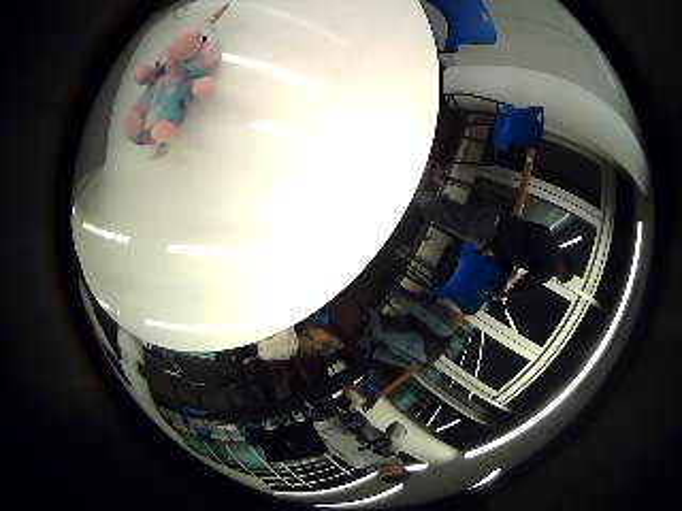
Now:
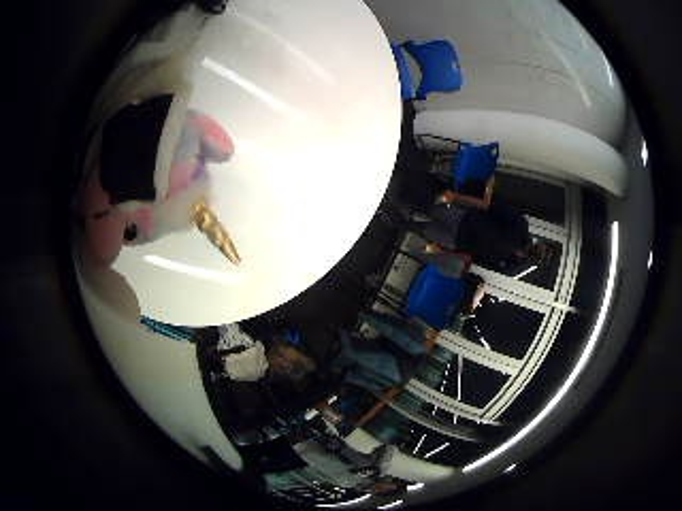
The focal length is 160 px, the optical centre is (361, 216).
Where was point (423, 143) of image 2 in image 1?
[456, 104]
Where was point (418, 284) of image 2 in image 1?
[451, 262]
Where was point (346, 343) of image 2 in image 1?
[376, 323]
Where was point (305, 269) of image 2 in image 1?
[326, 283]
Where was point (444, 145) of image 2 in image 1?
[480, 106]
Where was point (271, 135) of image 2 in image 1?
[241, 120]
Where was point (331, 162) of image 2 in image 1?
[346, 143]
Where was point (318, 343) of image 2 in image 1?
[349, 317]
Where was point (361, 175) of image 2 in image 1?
[392, 155]
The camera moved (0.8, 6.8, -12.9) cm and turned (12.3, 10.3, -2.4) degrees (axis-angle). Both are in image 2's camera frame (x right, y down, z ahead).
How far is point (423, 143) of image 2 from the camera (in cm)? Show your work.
In image 1: (456, 104)
Lens distortion: too large to triangulate
Depth ≈ 195.7 cm
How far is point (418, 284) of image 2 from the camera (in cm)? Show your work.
In image 1: (451, 262)
Lens distortion: too large to triangulate
Depth ≈ 126.8 cm
